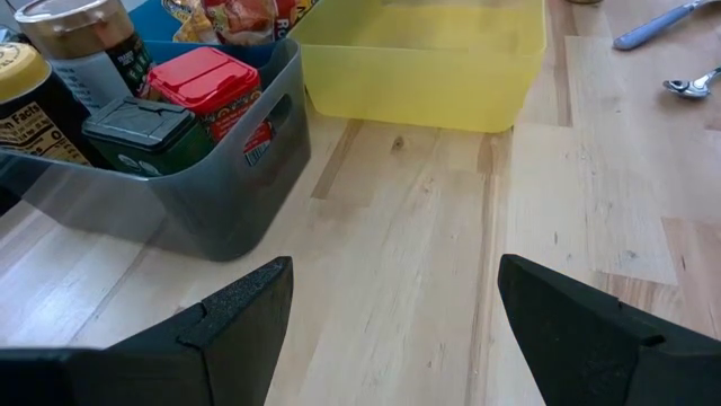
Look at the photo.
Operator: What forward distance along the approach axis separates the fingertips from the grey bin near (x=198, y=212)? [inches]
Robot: 3.1 inches
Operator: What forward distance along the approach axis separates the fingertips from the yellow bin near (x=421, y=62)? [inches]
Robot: 6.6 inches
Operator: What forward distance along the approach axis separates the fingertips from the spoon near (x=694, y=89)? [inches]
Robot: 7.9 inches
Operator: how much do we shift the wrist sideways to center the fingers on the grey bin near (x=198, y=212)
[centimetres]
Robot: left: 9.5 centimetres
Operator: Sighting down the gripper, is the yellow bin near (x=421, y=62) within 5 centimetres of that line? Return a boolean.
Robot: false
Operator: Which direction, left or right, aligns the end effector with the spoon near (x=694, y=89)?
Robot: right
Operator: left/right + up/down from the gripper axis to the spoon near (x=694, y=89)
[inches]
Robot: right: 9.7 inches, up: 1.8 inches
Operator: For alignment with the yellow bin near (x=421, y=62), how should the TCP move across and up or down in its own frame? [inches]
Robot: right: 1.1 inches, up: 2.5 inches
